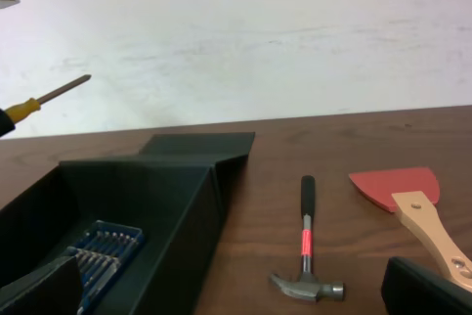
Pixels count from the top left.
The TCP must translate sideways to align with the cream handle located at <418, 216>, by 18.8 centimeters to the right.
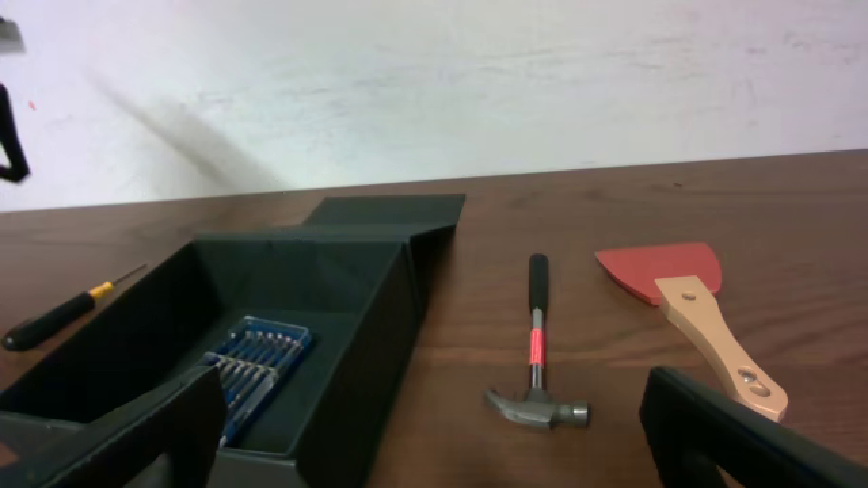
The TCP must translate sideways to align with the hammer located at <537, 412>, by 6.5 centimeters to the right.
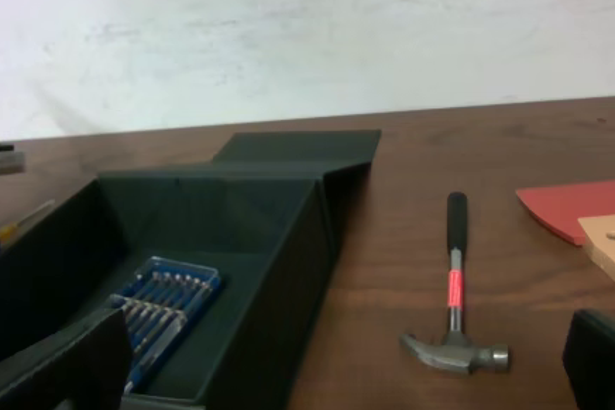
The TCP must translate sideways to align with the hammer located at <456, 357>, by 6.5 centimeters to the right.
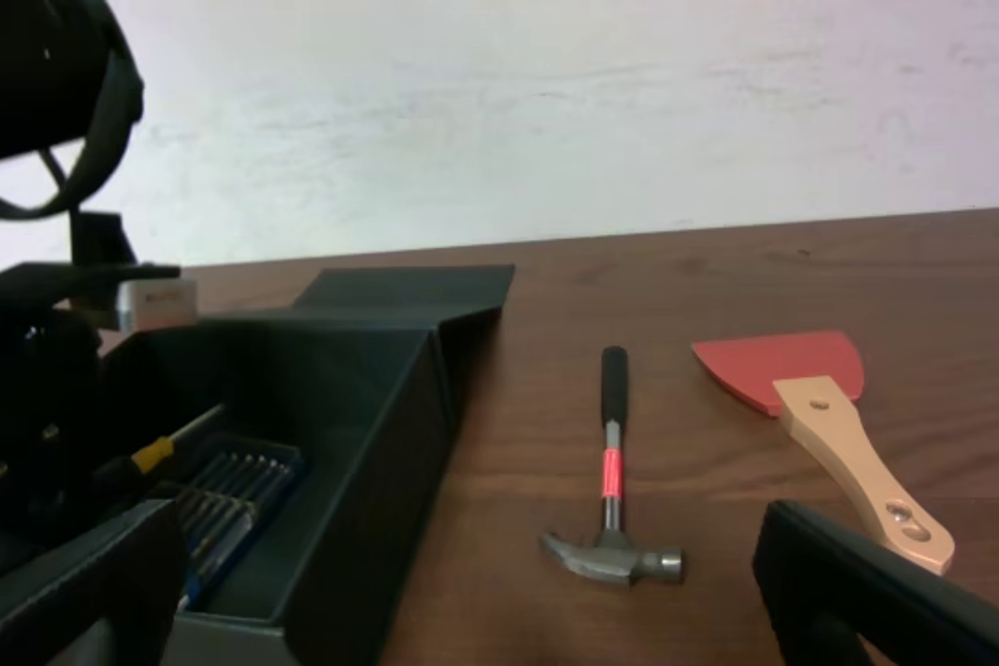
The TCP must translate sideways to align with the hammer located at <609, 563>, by 6.3 centimeters to the right.
